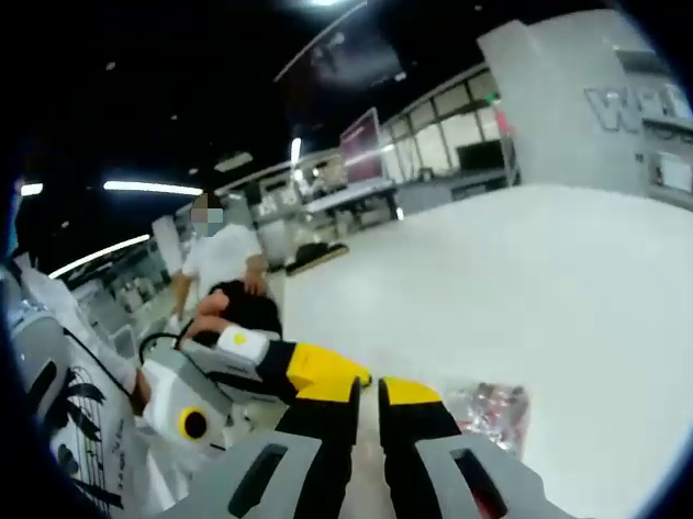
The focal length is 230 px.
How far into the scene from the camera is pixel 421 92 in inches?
140.18

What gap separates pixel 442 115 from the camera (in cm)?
355.0

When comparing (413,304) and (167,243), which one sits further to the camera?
(167,243)

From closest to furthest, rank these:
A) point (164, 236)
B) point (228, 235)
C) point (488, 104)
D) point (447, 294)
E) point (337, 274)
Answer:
point (447, 294)
point (337, 274)
point (228, 235)
point (488, 104)
point (164, 236)

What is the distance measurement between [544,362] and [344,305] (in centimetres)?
26.2

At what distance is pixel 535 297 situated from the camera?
19.6cm

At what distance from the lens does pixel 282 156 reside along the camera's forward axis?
4991mm

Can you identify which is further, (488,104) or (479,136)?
(479,136)

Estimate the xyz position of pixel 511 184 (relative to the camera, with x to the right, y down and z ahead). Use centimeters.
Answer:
(191.8, -91.7, 215.3)

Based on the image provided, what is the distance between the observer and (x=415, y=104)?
12.939ft

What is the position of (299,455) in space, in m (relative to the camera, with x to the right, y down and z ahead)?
(-0.014, 0.053, 0.046)

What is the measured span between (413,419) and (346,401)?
0.090ft

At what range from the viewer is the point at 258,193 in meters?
3.543

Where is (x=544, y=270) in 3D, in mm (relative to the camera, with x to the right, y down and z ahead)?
(268, 11, 234)

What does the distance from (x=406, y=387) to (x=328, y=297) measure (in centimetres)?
28.3

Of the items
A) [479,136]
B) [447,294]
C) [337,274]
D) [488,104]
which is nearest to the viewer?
[447,294]

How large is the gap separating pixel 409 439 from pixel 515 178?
3.060 m

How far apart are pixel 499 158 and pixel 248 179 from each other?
5071mm

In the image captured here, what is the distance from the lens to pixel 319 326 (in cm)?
29.3

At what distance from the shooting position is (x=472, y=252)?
36.1 centimetres

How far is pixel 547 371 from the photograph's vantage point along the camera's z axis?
113 mm

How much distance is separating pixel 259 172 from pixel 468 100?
181.13 inches
